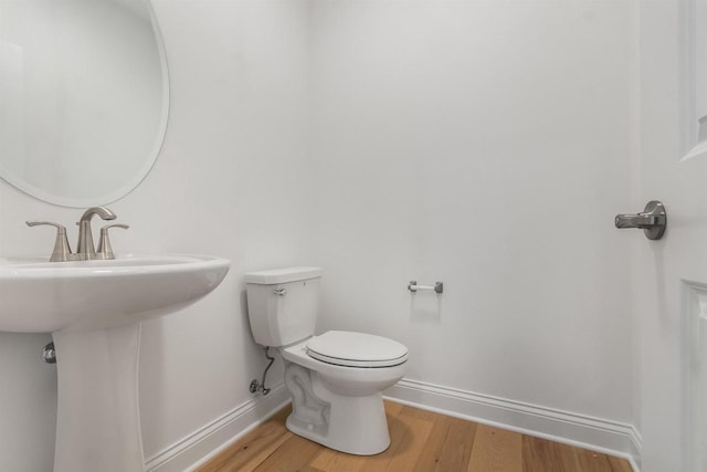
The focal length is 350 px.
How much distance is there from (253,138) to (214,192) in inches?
14.4

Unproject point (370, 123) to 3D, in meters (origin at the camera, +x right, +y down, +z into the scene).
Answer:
(0.09, -0.61, 1.90)

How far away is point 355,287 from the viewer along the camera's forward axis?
194cm

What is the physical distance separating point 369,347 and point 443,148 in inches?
39.2

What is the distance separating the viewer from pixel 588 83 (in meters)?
1.44

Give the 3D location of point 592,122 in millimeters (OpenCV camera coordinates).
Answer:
(968, -461, 1433)

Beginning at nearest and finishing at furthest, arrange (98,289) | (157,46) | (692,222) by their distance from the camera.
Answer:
(692,222) → (98,289) → (157,46)

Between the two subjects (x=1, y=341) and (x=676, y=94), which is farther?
(x=1, y=341)

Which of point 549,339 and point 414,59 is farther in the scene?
point 414,59

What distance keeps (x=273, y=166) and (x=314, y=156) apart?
0.36m

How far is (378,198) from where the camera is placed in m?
1.87

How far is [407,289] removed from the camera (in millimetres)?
1800

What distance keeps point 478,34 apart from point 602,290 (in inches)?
49.1

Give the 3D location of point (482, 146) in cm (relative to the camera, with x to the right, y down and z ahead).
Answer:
(60, -41, 164)

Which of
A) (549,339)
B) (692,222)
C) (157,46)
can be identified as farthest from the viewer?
(549,339)

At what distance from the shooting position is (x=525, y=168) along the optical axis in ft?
5.09

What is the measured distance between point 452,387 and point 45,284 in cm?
161

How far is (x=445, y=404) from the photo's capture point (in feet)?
5.59

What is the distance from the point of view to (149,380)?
1.18m

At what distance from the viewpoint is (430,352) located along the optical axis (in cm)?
175

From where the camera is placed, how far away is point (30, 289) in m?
0.62

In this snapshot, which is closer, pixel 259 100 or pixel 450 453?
pixel 450 453

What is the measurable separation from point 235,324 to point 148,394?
42 centimetres
